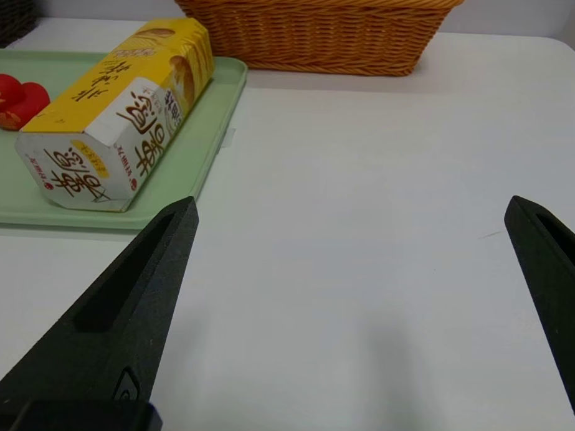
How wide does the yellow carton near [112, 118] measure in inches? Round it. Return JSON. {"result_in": 3}
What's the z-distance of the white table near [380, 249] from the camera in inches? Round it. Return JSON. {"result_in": 10}
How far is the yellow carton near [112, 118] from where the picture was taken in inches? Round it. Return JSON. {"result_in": 10}
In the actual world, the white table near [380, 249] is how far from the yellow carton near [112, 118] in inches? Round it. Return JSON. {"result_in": 7}
